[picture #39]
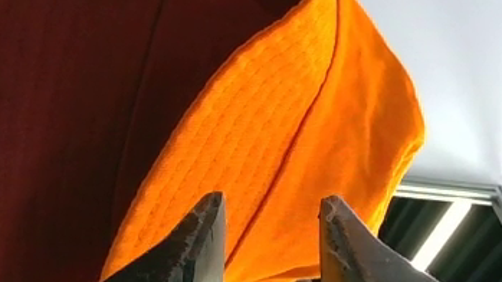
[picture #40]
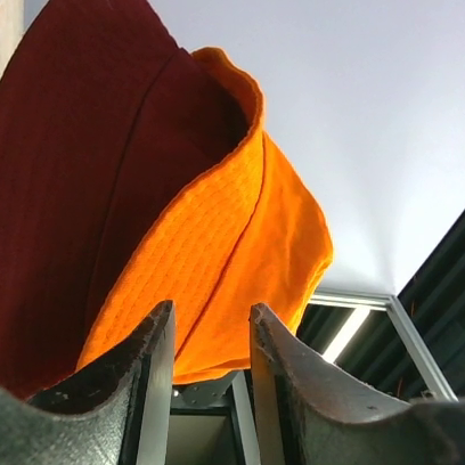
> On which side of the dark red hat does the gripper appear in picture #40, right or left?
Right.
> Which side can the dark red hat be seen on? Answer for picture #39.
Left.
